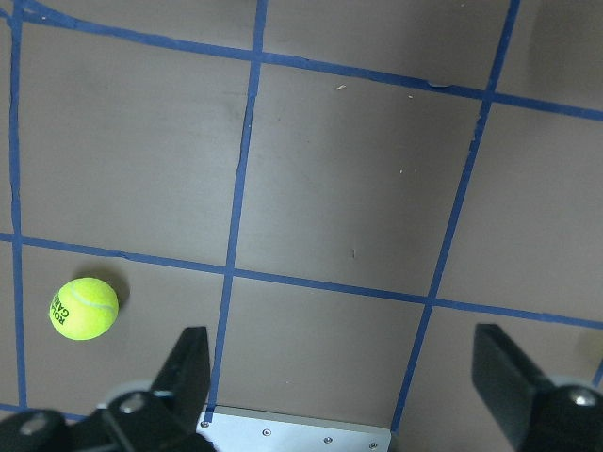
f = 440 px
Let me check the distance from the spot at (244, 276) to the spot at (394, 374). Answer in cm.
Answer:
22.8 centimetres
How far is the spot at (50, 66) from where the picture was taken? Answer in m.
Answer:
0.441 metres
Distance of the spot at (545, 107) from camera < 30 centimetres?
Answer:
Nope
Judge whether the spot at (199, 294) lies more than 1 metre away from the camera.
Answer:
Nope
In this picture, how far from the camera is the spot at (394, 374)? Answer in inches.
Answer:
21.9 inches
